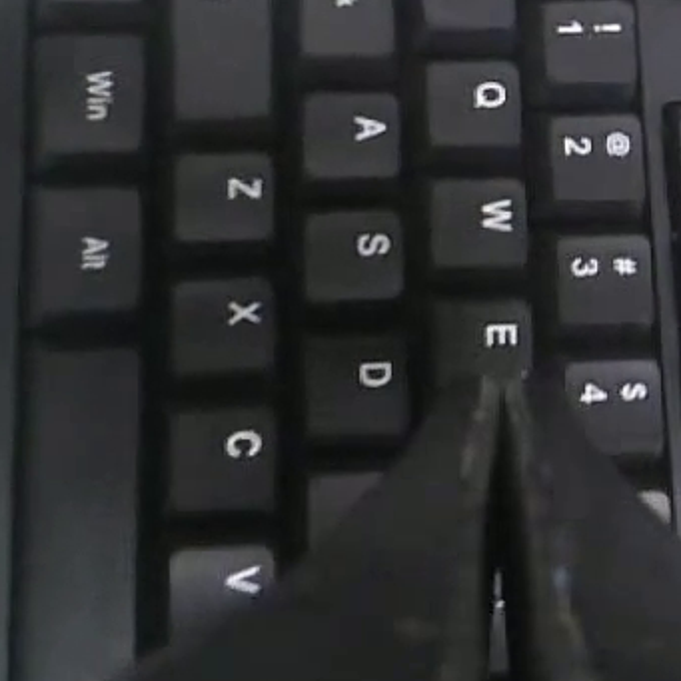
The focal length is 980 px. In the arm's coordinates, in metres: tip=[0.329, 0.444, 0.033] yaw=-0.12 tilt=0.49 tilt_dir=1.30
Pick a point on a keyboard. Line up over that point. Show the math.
Keyboard: at (304, 142)
Spot straight below the gripper: (481, 474)
Gap right in the picture ≈ -0.027 m
Gap up in the picture ≈ 0.049 m
Picture right, in the arm's axes = (cos(yaw), sin(yaw)) = (cos(-0.12), sin(-0.12)) = (0.993, -0.120)
Picture up, in the arm's axes = (-sin(yaw), cos(yaw)) = (0.120, 0.993)
Move = gap right × picture right + gap up × picture up = -0.027 × (0.993, -0.120) + 0.049 × (0.120, 0.993) = (-0.021, 0.052) m
New position = tip + move = (0.329, 0.444) + (-0.021, 0.052) = (0.308, 0.496) m
Length of the move = √((-0.021)² + 0.052²) = 0.056 m
Lined up before the move (within 0.02 m)? 0.056 ≥ 0.02, so no
